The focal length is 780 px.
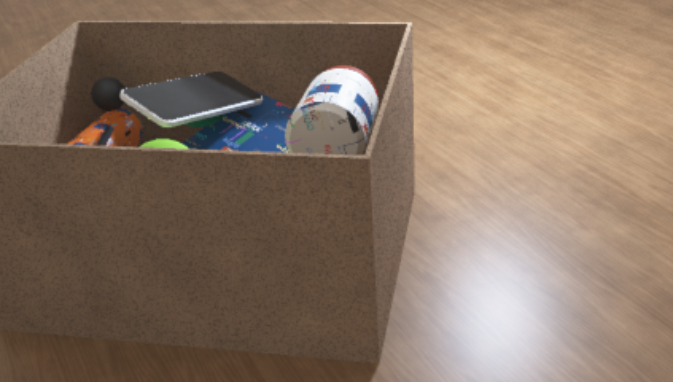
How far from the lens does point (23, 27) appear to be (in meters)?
1.604

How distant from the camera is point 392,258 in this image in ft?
2.569

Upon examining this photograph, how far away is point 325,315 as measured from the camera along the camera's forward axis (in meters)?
0.708

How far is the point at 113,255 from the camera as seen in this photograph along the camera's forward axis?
0.718 meters

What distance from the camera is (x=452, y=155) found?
1.049 metres

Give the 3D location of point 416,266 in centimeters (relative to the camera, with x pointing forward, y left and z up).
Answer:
(84.8, -8.6, -8.2)

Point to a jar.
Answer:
(334,113)

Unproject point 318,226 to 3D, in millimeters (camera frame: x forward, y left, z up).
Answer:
(656, 15, -30)

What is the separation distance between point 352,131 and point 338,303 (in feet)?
0.508

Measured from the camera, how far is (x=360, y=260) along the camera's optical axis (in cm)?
66.6

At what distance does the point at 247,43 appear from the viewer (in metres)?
0.906

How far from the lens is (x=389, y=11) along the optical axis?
5.054ft
